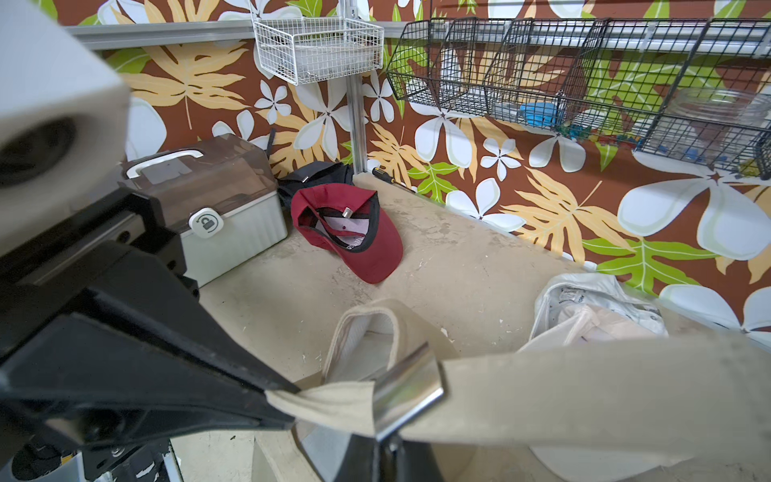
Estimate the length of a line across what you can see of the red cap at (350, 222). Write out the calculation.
Physical size ≈ 25.4 cm
Endpoints: (302, 189), (401, 257)
Size in the image = √((401 - 302)² + (257 - 189)²) = 120 px
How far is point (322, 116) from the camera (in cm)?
83.0
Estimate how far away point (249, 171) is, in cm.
55.6
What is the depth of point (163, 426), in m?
0.106
